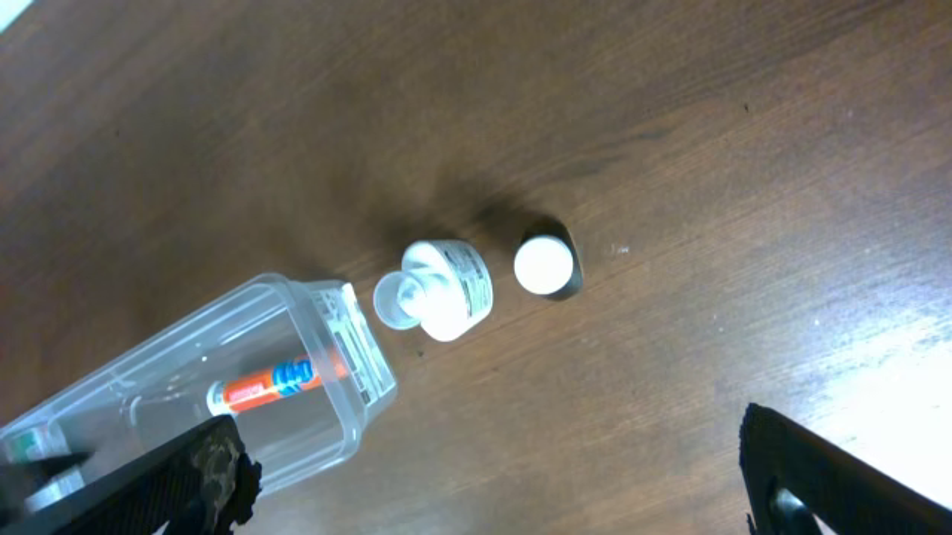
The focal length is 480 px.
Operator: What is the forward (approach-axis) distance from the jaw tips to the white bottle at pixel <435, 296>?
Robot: 0.169 metres
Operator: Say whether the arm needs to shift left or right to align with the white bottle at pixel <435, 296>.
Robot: Left
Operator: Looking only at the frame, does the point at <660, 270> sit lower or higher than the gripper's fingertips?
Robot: Higher
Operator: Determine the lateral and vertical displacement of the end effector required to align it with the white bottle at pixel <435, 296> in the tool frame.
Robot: 0.022 metres to the left and 0.058 metres down
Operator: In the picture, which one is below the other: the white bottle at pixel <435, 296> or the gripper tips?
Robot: The gripper tips
